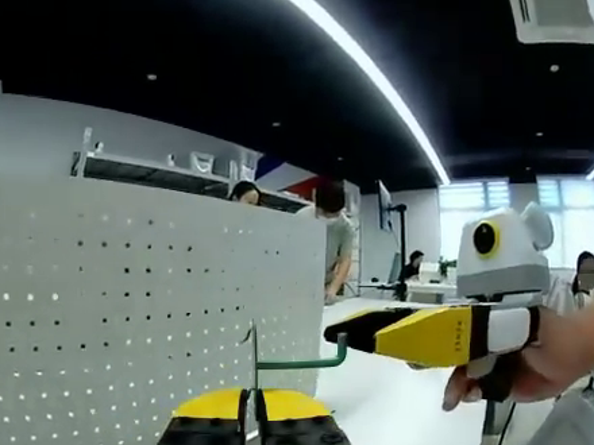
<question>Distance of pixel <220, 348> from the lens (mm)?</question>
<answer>335</answer>
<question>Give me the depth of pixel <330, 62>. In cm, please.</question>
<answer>239.5</answer>
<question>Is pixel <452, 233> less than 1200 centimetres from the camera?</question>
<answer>yes</answer>
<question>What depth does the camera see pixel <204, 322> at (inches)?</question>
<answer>12.6</answer>
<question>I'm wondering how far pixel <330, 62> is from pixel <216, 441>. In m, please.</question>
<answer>2.841</answer>
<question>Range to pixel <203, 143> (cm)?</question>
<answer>327.6</answer>
